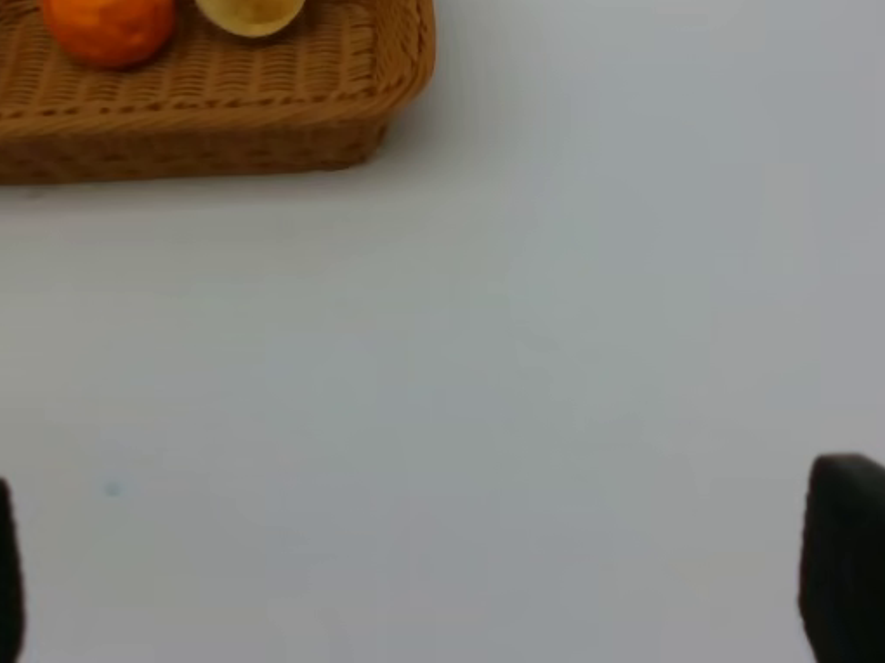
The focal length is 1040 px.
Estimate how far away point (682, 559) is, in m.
0.377
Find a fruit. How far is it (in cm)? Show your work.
Position in the image: (108, 7)
Edge pixels: (40, 2), (174, 2)
Span in the image = 174 - 40 = 134 px
Physical span ≈ 7.0 cm
Distance = focal length × physical span / span in the image = 1040 × 7.0 / 134 = 54.3 cm
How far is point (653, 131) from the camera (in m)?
0.543
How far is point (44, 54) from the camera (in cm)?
60.6
